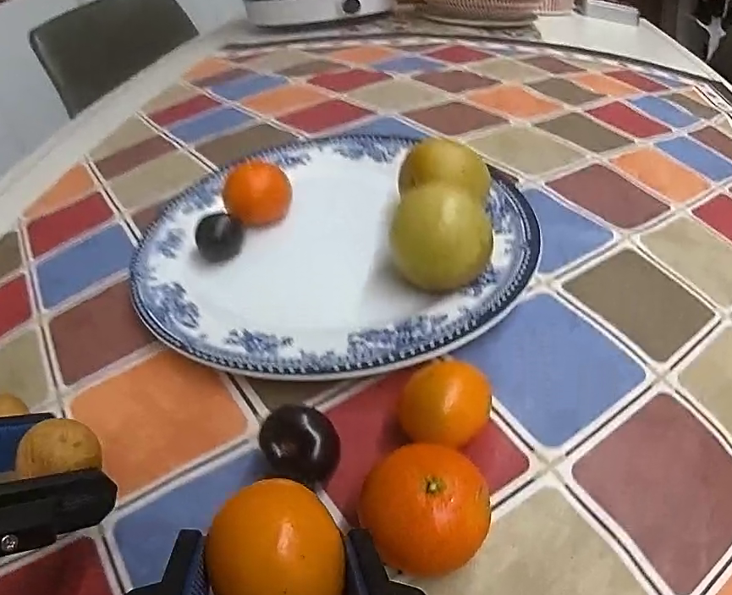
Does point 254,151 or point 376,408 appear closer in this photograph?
point 376,408

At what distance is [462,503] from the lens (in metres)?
0.14

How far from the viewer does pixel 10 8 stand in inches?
34.48

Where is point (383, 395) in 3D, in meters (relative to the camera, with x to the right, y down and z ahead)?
(0.007, 0.039, 0.205)

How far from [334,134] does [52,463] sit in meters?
0.34

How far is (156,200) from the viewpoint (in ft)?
1.15

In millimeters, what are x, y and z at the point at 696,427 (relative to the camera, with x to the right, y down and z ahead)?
(142, 45, 184)

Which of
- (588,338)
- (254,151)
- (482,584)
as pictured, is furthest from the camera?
(254,151)

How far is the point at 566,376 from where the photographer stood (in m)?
0.21

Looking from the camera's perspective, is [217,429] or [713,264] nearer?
[217,429]

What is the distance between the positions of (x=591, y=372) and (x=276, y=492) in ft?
0.51

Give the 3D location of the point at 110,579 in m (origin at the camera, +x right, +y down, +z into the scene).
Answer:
(-0.089, 0.097, 0.148)

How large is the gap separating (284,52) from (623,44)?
0.51 m

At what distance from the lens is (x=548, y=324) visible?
231 millimetres

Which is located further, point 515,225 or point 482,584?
point 515,225

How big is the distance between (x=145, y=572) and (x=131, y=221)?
0.25 meters

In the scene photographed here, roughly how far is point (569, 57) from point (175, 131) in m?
0.48

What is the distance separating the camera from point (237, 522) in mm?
97

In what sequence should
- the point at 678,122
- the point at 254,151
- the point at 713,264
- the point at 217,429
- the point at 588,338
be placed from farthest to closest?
the point at 678,122 → the point at 254,151 → the point at 713,264 → the point at 588,338 → the point at 217,429

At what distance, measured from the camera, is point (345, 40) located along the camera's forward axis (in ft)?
2.17

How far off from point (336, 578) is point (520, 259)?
185 mm

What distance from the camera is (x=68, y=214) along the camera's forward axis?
35.9 cm

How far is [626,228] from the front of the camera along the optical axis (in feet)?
0.95
